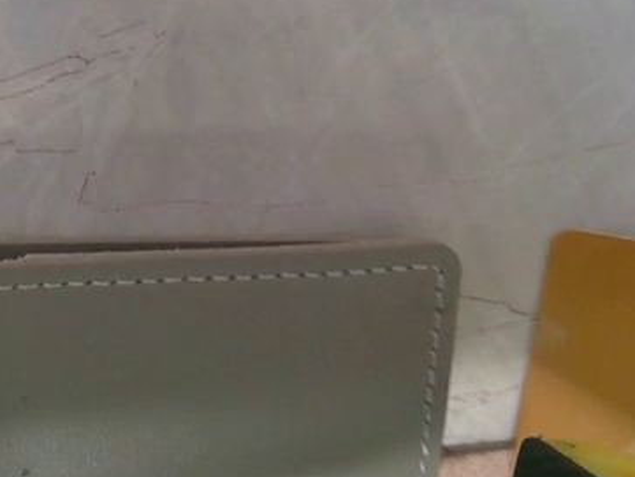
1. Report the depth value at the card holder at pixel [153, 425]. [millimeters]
92mm.
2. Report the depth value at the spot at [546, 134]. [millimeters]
105mm.
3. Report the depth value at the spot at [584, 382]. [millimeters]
118mm.
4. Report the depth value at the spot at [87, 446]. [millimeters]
90mm.
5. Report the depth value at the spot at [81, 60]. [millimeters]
86mm.
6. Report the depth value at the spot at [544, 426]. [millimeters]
123mm.
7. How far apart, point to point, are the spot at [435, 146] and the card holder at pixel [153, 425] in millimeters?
55mm.
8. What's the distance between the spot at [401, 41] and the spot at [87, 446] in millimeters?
69mm.
